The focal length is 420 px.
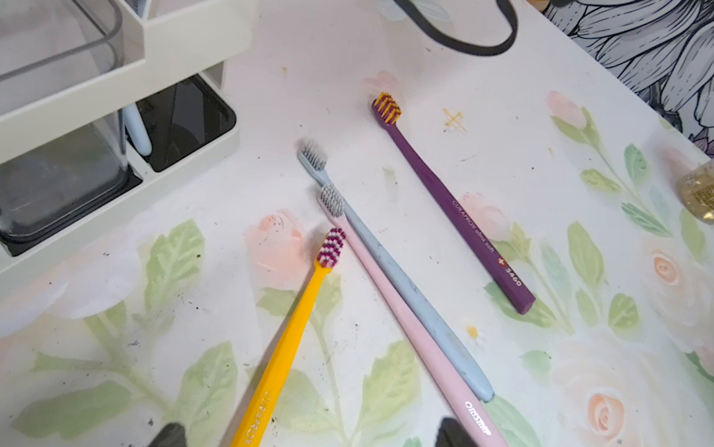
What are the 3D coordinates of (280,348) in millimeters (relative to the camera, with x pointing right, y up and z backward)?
(-41, -61, -220)

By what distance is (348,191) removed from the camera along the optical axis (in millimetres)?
294

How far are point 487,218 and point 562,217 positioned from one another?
0.075 m

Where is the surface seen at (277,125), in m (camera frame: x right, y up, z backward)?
(-0.059, 0.067, -0.299)

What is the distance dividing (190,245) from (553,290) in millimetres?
252

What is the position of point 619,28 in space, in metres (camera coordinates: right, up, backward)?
(0.322, 0.227, -0.550)

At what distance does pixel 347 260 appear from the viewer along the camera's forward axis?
267mm

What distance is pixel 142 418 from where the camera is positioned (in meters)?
0.187

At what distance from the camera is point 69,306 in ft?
0.640

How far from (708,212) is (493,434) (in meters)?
0.326

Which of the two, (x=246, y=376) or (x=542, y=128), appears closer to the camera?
(x=246, y=376)

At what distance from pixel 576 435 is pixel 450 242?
0.425ft

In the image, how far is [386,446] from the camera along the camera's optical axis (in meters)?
0.224

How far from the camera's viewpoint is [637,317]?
33.6cm

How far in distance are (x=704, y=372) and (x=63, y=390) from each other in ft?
1.358

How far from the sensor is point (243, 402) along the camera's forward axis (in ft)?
0.679

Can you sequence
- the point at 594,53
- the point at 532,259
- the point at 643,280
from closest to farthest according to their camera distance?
the point at 532,259
the point at 643,280
the point at 594,53

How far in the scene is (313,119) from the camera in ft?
1.028

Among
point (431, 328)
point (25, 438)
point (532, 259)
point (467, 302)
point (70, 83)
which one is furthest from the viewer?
point (532, 259)

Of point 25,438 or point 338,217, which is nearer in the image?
point 25,438

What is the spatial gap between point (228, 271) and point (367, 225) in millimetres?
99

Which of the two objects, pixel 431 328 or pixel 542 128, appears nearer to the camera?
pixel 431 328

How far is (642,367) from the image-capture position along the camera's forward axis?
31.4 cm
